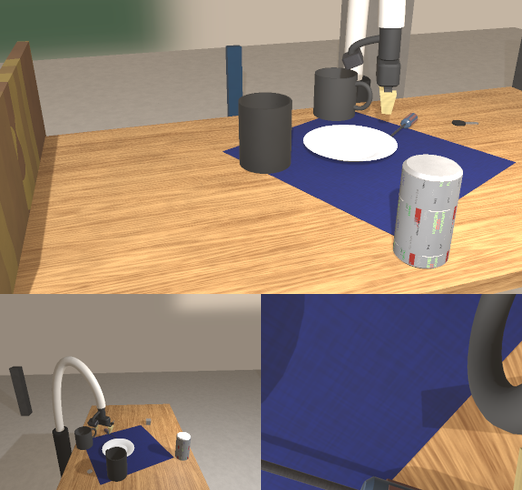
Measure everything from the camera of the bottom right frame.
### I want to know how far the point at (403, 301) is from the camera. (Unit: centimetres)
11.5

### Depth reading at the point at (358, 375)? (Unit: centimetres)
12.8

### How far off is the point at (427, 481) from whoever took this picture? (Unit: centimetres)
15.2

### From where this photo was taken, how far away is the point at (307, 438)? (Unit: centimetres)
14.2

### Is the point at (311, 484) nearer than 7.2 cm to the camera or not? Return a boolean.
false

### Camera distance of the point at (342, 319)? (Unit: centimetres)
11.9

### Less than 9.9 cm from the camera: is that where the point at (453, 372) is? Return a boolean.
false

